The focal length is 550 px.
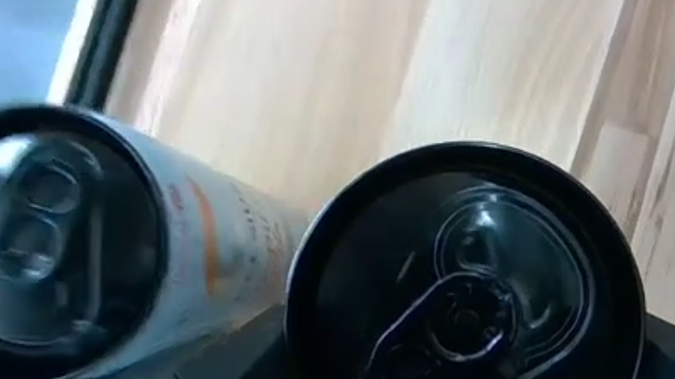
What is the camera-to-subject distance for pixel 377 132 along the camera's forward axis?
0.261 metres

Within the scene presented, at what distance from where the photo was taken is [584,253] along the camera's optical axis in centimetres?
9.0

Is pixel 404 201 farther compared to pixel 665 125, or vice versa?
pixel 665 125

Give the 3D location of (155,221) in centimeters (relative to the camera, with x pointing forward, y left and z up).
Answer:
(10.7, 3.4, -0.6)

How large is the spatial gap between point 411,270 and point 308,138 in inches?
6.94

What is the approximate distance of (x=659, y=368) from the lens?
74 millimetres

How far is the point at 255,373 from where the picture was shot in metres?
0.077

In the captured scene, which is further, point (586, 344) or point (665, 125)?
point (665, 125)

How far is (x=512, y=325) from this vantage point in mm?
89

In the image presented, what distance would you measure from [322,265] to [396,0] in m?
0.203

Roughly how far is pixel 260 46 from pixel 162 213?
18.1 cm

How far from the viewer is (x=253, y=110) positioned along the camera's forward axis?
26.9 cm

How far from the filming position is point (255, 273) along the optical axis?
0.159m

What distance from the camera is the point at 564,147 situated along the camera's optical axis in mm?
251

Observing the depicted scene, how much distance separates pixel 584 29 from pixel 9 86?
1.405m

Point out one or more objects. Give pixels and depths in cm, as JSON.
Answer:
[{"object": "can", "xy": [465, 320], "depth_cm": 9.1}]

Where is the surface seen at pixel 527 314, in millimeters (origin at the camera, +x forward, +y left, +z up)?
(90, -33, -21)

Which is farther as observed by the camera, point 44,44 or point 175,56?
point 44,44
